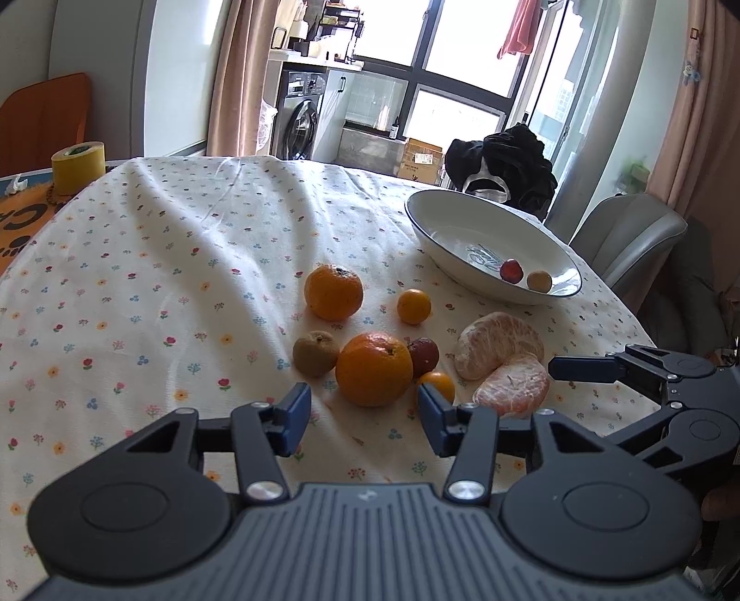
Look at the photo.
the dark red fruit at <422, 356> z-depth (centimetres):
20.0
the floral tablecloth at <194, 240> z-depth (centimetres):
24.6
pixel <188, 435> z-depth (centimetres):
7.5
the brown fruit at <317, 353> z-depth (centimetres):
18.4
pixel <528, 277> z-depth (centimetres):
33.1
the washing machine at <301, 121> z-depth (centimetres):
165.9
